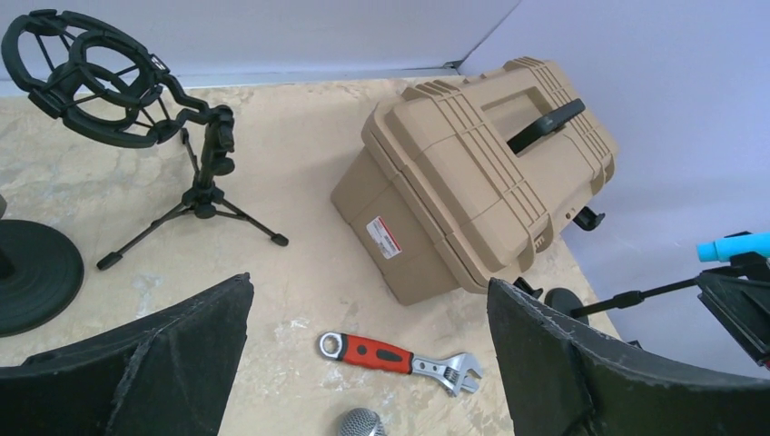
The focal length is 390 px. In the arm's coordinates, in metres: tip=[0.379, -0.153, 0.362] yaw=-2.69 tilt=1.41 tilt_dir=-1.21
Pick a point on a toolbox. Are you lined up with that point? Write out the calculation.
Toolbox: pixel (472, 173)
Going straight down, the gripper lands at: (223, 393)
Error right in the picture ≈ 0.182 m
Error up in the picture ≈ 0.210 m
Picture right, in the arm's axes = (cos(yaw), sin(yaw)) = (cos(-2.69), sin(-2.69)) = (-0.900, -0.436)
Picture up, in the arm's axes = (-sin(yaw), cos(yaw)) = (0.436, -0.900)
Move = error right × picture right + error up × picture up = 0.182 × (-0.900, -0.436) + 0.210 × (0.436, -0.900) = (-0.072, -0.268) m
New position = tip + move = (0.379, -0.153) + (-0.072, -0.268) = (0.307, -0.421) m
Distance to move = √((-0.072)² + (-0.268)²) = 0.278 m
Lined up (within 0.02 m)? 0.278 ≥ 0.02, so no
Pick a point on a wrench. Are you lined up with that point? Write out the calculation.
Wrench: pixel (399, 356)
Going straight down, the gripper lands at: (223, 393)
Error right in the picture ≈ 0.209 m
Error up in the picture ≈ 0.058 m
Picture right, in the arm's axes = (cos(yaw), sin(yaw)) = (cos(-2.69), sin(-2.69)) = (-0.900, -0.436)
Picture up, in the arm's axes = (-sin(yaw), cos(yaw)) = (0.436, -0.900)
Move = error right × picture right + error up × picture up = 0.209 × (-0.900, -0.436) + 0.058 × (0.436, -0.900) = (-0.163, -0.143) m
New position = tip + move = (0.379, -0.153) + (-0.163, -0.143) = (0.216, -0.296) m
Distance to move = √((-0.163)² + (-0.143)²) = 0.217 m
Lined up (within 0.02 m)? 0.217 ≥ 0.02, so no
